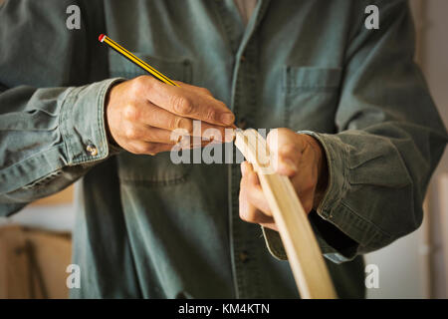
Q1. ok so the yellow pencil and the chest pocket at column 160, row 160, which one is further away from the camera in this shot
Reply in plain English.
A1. Checking the yellow pencil against the chest pocket at column 160, row 160, the farther from the camera turns out to be the chest pocket.

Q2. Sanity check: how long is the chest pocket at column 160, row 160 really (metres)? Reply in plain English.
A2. Tip to tip, the chest pocket at column 160, row 160 measures about 0.176 m.

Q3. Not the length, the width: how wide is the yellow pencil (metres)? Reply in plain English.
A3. A gripper closing on the yellow pencil needs an opening of about 0.006 m.

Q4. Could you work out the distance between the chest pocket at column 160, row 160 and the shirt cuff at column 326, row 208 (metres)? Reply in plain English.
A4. The distance separating the chest pocket at column 160, row 160 and the shirt cuff at column 326, row 208 is roughly 0.249 m.

